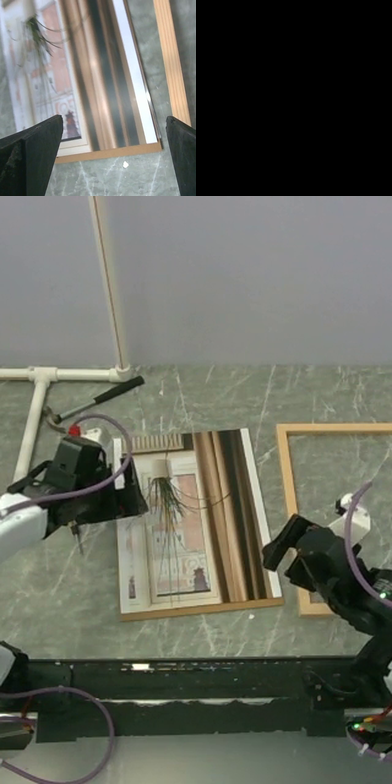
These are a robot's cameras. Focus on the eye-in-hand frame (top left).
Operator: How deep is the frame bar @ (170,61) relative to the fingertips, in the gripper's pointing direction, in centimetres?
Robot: 10.0
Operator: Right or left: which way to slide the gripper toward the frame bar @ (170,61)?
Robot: right
